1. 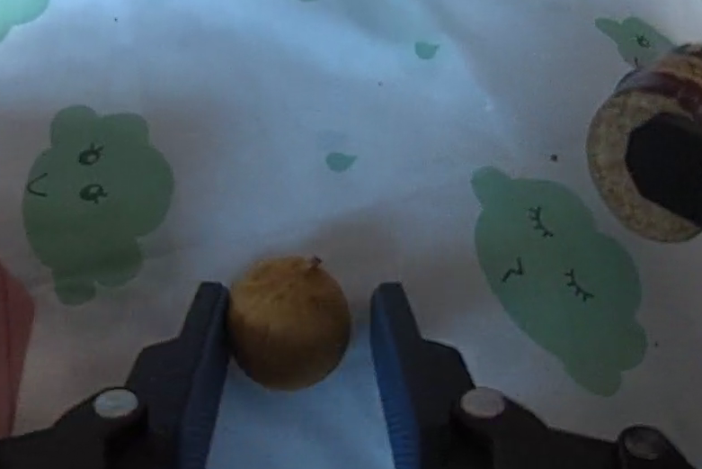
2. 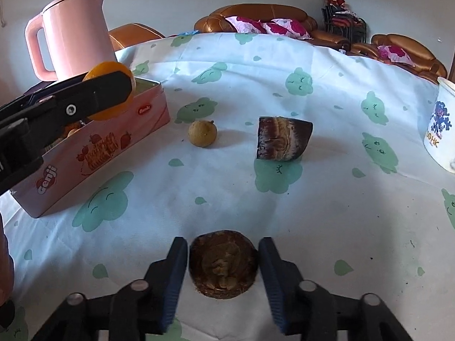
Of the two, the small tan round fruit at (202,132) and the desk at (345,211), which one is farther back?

the small tan round fruit

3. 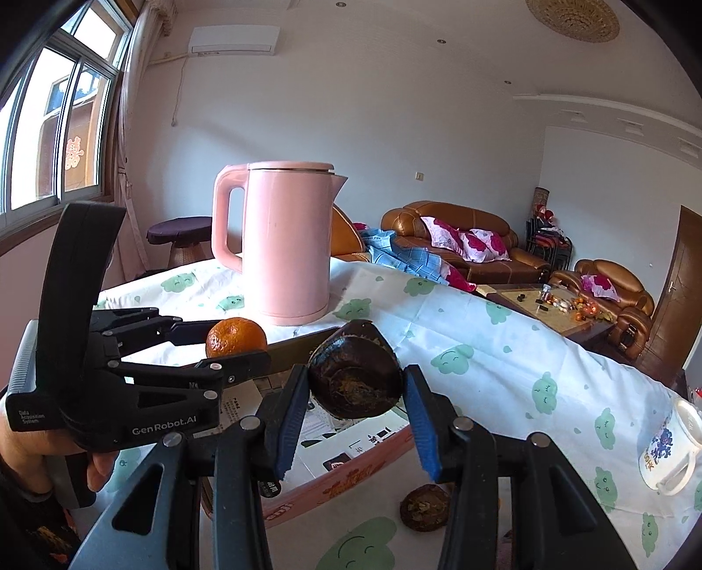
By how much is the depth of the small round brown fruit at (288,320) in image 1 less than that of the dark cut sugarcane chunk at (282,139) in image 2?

2.5 inches

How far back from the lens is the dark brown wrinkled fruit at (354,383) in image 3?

4.3 inches

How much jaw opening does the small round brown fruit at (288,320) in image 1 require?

1.0 inches

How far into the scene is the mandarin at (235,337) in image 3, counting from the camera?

6.7 inches

